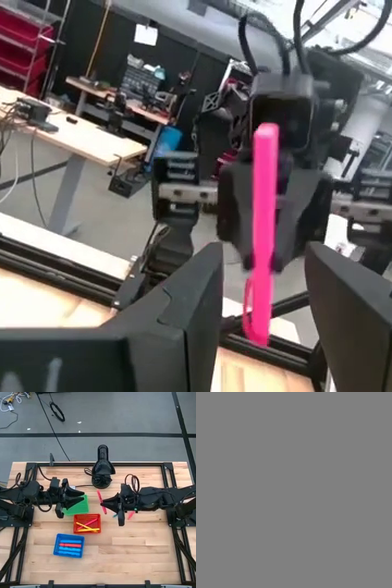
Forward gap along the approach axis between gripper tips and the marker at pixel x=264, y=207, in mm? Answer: 59 mm
